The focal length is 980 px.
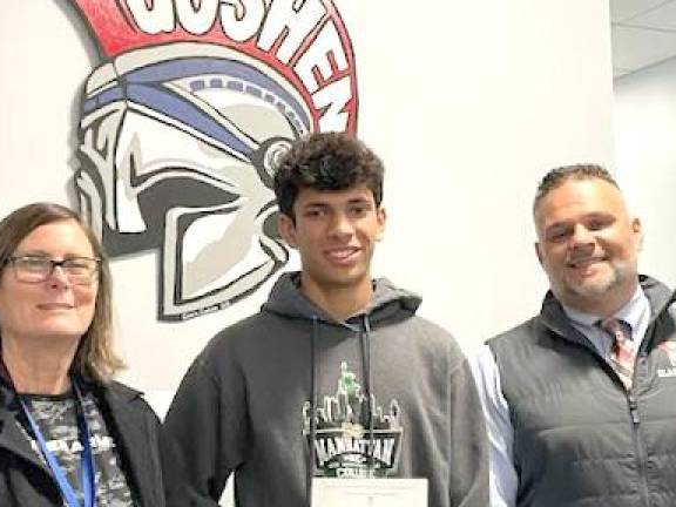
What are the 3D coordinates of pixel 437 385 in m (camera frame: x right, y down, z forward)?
(0.20, 0.26, 1.95)

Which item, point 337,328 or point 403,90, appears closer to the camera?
point 337,328

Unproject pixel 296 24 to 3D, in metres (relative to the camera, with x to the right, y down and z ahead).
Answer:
(-0.11, -0.61, 2.59)

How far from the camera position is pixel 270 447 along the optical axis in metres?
1.85

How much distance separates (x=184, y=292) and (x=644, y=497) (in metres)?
1.15

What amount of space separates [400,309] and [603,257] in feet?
1.51

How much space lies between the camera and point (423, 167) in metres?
2.75

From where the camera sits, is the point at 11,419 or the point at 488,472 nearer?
the point at 11,419

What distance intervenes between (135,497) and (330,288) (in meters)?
0.55

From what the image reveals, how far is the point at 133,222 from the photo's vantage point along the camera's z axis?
236cm

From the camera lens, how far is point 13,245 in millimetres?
1680

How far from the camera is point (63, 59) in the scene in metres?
2.35

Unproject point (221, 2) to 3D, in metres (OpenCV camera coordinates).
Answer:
(-0.30, -0.64, 2.50)

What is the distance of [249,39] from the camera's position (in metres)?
2.53

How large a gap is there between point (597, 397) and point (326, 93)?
1.08 m

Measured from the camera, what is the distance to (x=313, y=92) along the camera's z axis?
8.49 feet

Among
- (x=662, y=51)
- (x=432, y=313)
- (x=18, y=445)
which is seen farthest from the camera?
(x=662, y=51)

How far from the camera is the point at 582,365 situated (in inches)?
82.5

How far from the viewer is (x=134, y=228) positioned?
2364mm

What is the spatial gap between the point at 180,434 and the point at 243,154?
86cm

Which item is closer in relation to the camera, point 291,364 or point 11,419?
point 11,419

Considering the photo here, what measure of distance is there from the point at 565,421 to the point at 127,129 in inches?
48.4

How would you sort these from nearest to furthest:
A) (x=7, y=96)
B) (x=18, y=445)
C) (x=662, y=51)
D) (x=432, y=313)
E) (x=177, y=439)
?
(x=18, y=445) → (x=177, y=439) → (x=7, y=96) → (x=432, y=313) → (x=662, y=51)
